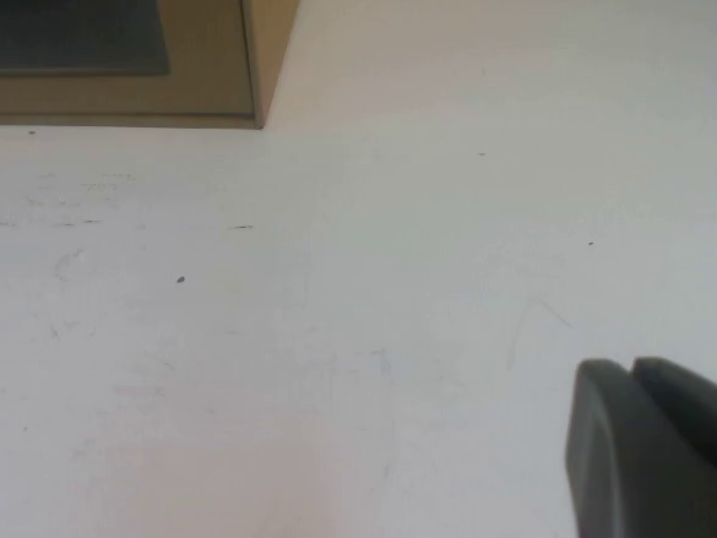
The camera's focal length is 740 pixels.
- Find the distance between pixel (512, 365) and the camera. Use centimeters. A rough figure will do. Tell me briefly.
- The camera sees pixel (512, 365) at a depth of 30 centimeters.
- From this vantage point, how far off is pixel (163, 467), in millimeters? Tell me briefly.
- Along the camera's viewing axis, pixel (163, 467) is 266 millimeters out.
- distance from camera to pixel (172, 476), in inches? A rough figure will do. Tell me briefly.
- The camera is separated from pixel (172, 476) by 10 inches.
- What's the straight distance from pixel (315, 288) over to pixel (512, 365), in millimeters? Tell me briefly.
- Pixel (315, 288) and pixel (512, 365) sit about 95 millimeters from each other.
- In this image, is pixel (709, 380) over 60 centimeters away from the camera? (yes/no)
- No
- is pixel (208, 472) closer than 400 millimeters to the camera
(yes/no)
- Yes
